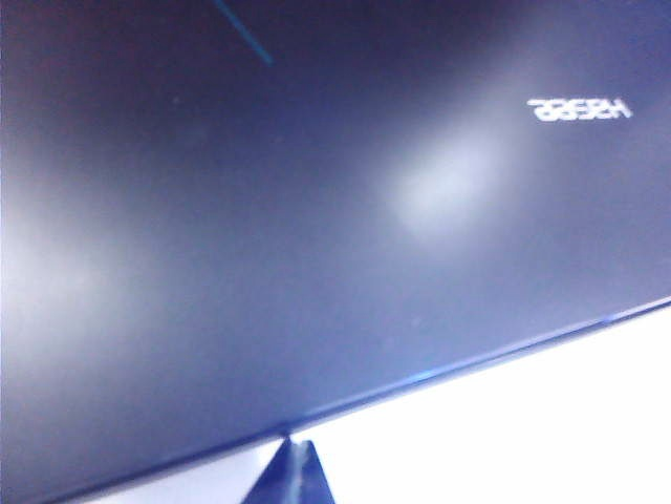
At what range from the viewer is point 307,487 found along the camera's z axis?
7.7 centimetres

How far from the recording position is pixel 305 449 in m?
0.086
